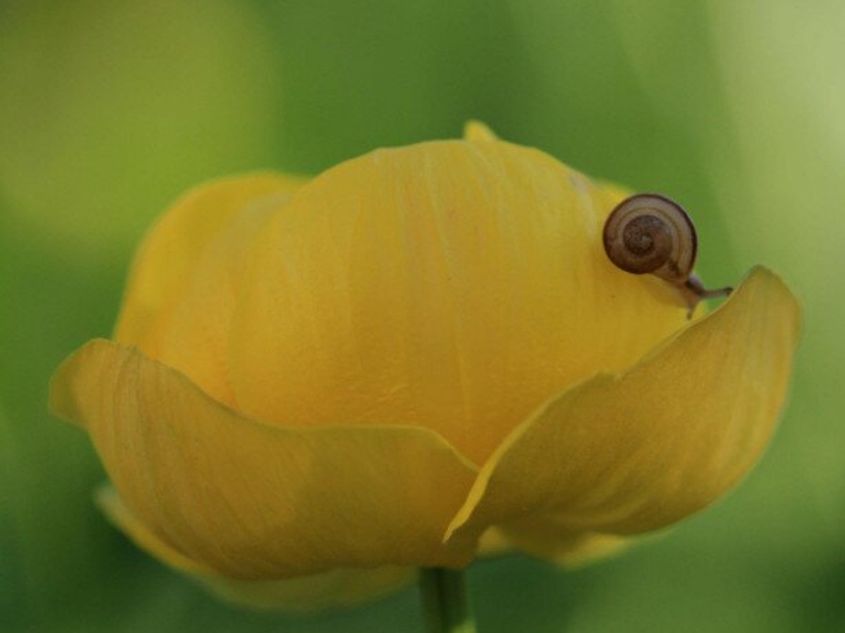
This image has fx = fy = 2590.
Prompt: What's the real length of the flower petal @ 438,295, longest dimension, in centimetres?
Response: 2.3 centimetres.

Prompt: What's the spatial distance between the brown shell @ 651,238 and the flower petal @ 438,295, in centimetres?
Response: 1.1 centimetres.

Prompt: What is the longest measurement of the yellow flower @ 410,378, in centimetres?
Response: 3.7 centimetres.

